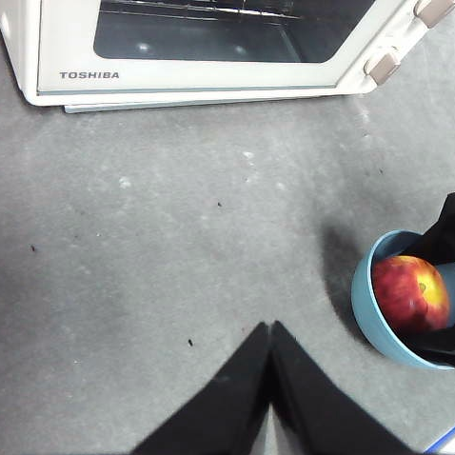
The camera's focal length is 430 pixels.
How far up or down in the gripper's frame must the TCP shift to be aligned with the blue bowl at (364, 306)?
11.0 cm down.

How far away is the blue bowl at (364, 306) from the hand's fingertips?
~23.9 cm.

